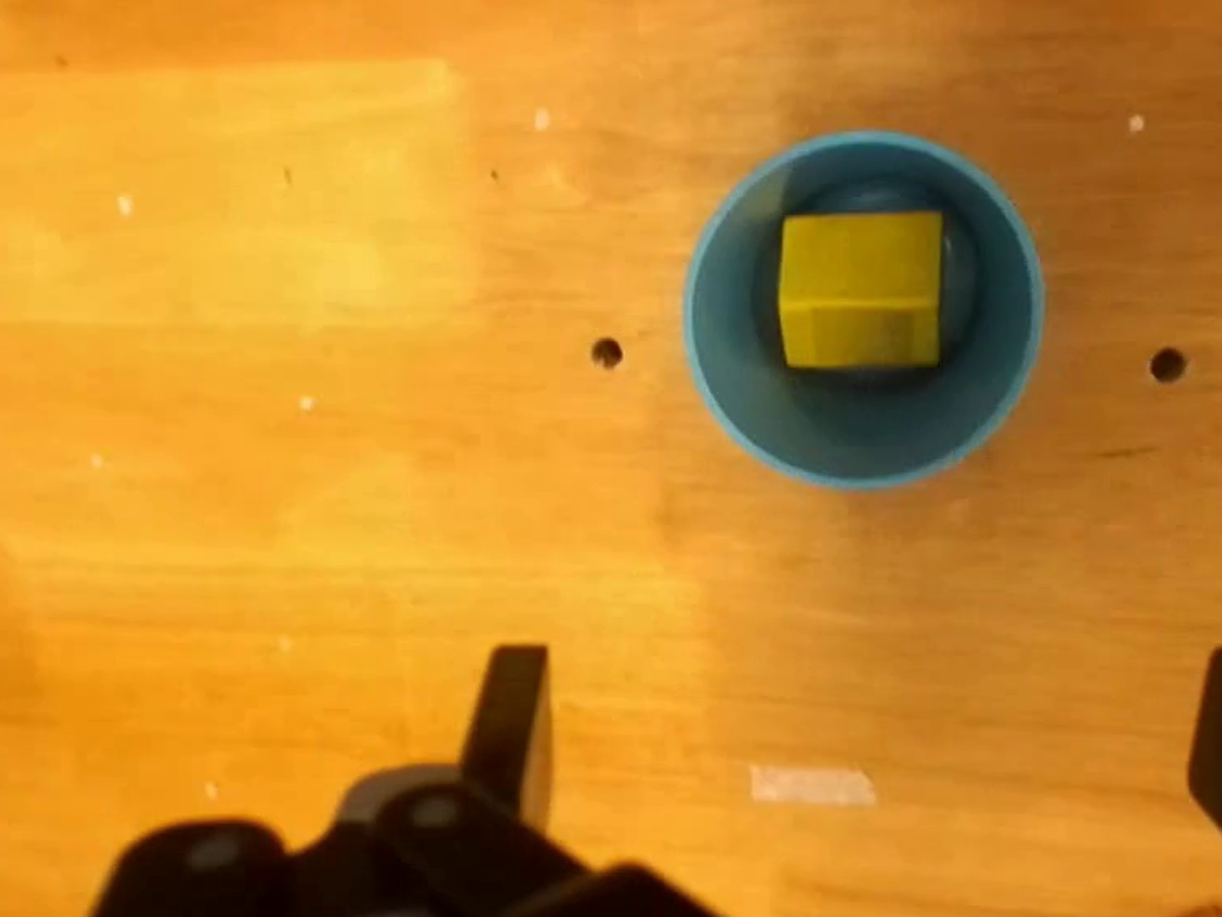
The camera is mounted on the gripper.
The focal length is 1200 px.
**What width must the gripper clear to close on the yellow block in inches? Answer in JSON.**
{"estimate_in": 1.7}

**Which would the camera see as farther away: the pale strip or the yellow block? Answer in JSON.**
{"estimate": "pale strip"}

